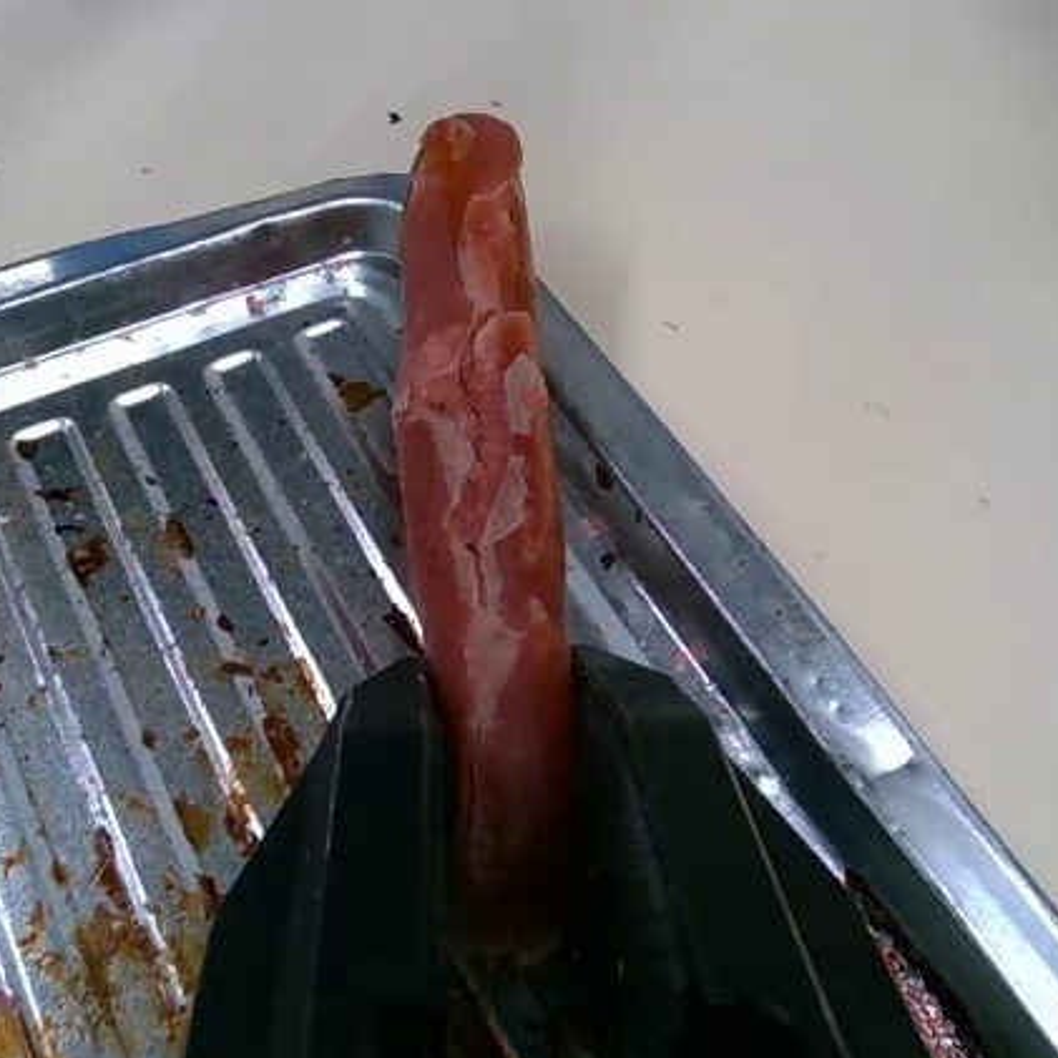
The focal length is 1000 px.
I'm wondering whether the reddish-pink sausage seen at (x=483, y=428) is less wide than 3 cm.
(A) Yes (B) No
A
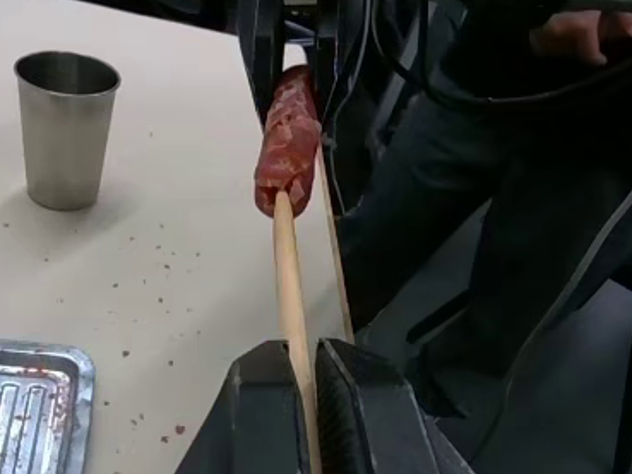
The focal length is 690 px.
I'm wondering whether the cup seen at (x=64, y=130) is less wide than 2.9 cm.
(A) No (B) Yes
A
